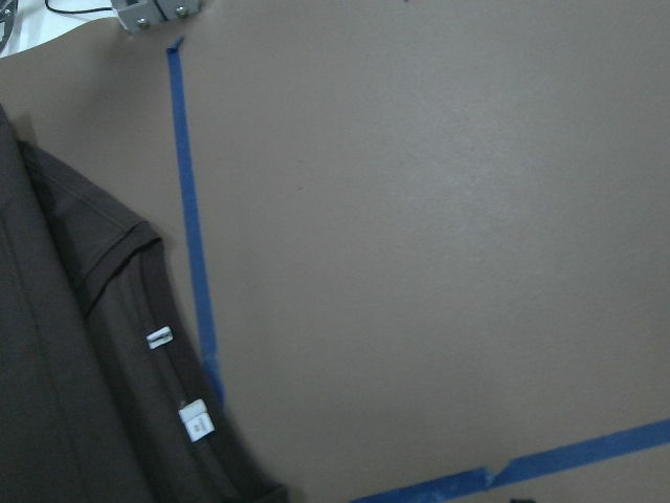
> what depth is the surface at <218, 139> at
(in centimeters)
Maybe 34.1cm.
> Tell me how far into the scene the surface at <452, 192> sits, measured from the camera. (in centimeters)
29.5cm.
> What's the distance from my viewpoint to the surface at <70, 23>, in centimeters?
Approximately 42.1cm.
> How much distance separates the camera from the surface at <16, 106>, in centimeters?
Close to 39.1cm.
> Tell me the distance from the viewpoint to the surface at <513, 456>. (in centimeters)
It's 23.1cm away.
> is the camera less than 10cm away from the surface at <588, 319>
(yes/no)
No
